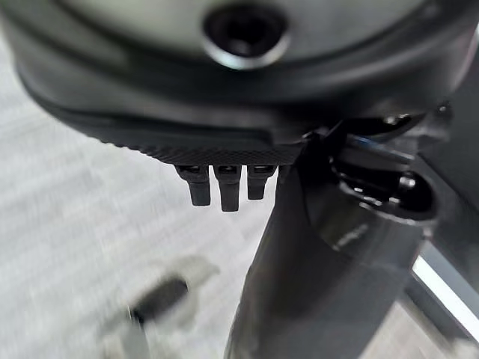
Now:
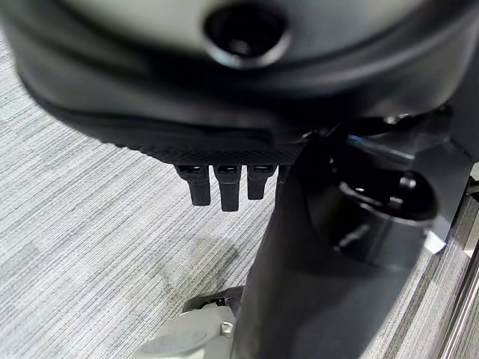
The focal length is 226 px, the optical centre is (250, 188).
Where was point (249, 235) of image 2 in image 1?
hidden
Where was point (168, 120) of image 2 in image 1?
on the gripper
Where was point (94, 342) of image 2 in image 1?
out of view
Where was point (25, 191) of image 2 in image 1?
[103, 236]
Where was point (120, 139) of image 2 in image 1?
on the gripper
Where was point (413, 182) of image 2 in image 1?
on the gripper
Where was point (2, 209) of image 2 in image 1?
[78, 253]
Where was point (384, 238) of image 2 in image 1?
on the gripper
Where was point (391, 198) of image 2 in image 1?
on the gripper
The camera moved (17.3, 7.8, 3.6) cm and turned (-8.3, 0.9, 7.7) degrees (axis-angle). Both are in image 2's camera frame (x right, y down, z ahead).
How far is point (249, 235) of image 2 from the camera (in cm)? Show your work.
Match in image 1: hidden, so can't triangulate
Depth ≈ 62.8 cm
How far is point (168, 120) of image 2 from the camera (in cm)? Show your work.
Match in image 1: it moves with the camera, so can't triangulate
Depth ≈ 5.8 cm
